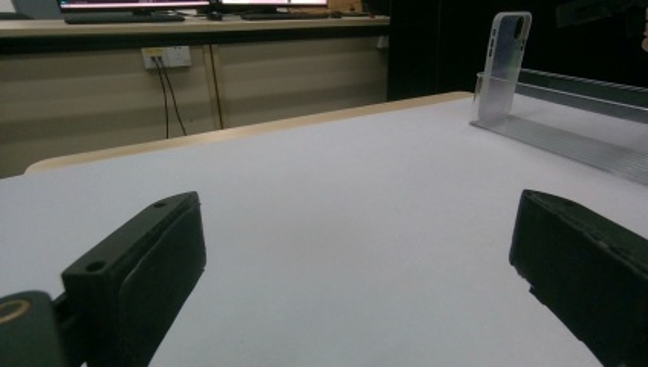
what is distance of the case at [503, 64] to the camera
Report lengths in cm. 45.1 cm.
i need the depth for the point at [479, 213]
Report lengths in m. 0.289 m.
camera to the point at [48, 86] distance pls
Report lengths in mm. 1123 mm.
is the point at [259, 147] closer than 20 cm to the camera No.
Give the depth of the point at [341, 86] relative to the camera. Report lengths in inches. 69.9 in.
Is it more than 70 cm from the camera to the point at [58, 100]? Yes.
